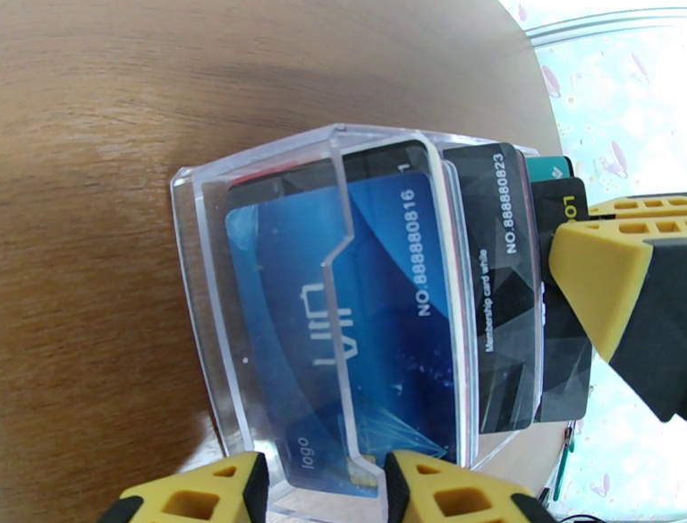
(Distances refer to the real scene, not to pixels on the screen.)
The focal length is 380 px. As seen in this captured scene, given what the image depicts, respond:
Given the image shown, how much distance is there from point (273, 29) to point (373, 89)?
0.05 metres

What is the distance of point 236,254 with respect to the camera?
85 mm

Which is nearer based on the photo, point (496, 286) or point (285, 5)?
point (496, 286)

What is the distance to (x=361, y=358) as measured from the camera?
0.07m

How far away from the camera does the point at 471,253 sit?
80mm

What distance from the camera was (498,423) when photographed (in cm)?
9.0

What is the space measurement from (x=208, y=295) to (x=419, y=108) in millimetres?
141

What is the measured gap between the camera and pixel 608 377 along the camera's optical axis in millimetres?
518

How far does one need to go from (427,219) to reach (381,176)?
0.038ft

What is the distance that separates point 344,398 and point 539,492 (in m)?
0.51

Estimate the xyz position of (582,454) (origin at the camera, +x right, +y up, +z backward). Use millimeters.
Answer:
(477, -371, -545)

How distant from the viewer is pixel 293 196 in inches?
2.97

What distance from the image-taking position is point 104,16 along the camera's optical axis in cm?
7.1

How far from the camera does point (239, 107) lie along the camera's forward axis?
0.10 m

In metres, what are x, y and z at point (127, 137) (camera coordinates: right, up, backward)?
(-0.055, 0.032, -0.080)

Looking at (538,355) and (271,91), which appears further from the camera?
(271,91)

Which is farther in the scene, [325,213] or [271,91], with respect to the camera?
[271,91]

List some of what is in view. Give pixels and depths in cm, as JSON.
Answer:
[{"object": "blue card", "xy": [348, 323], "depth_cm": 7.5}]
